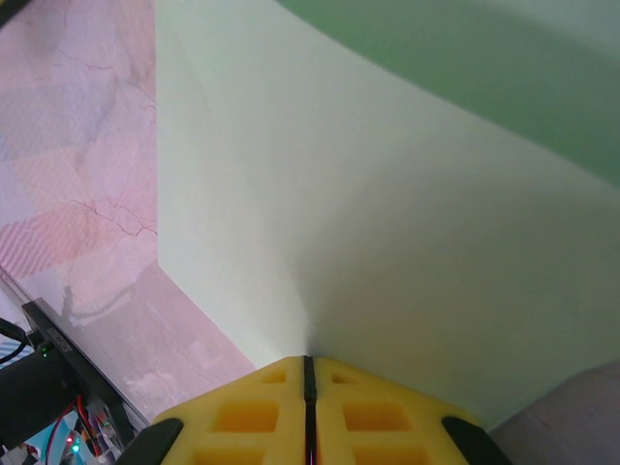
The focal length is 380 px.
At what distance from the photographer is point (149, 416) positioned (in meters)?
0.23

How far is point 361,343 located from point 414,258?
0.03m

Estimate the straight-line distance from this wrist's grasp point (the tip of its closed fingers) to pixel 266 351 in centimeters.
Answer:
1.9

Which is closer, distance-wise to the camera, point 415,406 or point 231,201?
point 415,406

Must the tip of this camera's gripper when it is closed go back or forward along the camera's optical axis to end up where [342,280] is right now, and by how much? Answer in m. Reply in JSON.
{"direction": "back", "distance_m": 0.017}

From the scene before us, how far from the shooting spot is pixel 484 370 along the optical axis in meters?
0.06

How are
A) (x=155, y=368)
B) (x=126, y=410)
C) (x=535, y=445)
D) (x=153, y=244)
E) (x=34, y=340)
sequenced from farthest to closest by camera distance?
(x=34, y=340), (x=126, y=410), (x=155, y=368), (x=153, y=244), (x=535, y=445)

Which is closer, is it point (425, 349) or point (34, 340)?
point (425, 349)

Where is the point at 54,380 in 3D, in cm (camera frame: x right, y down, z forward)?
(-20.9, 12.2, 31.4)

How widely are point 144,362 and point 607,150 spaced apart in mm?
206

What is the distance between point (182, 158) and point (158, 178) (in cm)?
1.7

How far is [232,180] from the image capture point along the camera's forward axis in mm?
87

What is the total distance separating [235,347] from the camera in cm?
11.8

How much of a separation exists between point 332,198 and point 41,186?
0.631ft

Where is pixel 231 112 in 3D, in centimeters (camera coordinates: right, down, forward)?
(-1.5, -2.5, 7.8)

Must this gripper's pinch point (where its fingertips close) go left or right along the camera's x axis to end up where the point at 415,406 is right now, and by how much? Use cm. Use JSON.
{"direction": "right", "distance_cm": 1.8}

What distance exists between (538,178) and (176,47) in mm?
74

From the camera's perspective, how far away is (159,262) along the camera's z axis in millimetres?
132

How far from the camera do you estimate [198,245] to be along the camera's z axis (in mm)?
109

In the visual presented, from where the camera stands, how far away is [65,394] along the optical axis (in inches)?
12.44

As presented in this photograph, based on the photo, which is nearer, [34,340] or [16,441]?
[16,441]

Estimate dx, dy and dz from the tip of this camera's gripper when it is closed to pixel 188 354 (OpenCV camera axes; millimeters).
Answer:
(-47, 12, 55)

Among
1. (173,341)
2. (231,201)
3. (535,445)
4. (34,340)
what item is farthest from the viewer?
(34,340)

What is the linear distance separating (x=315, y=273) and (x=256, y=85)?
0.04m

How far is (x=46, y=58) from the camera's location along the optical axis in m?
0.13

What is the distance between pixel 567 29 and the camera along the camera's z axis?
0.128 ft

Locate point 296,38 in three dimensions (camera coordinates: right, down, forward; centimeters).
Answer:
(-0.1, -3.1, 6.1)
